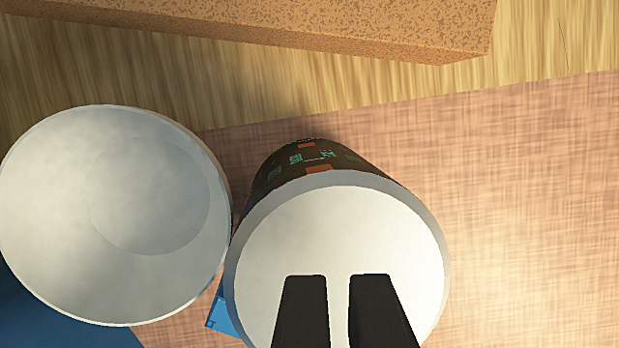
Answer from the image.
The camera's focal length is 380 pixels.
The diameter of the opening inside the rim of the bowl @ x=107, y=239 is 10.1 cm.
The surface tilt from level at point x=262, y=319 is 0 degrees.
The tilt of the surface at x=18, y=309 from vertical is 0 degrees.
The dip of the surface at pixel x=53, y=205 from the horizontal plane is 59 degrees.
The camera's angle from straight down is 12 degrees.
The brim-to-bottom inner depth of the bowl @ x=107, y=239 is 4.3 cm.
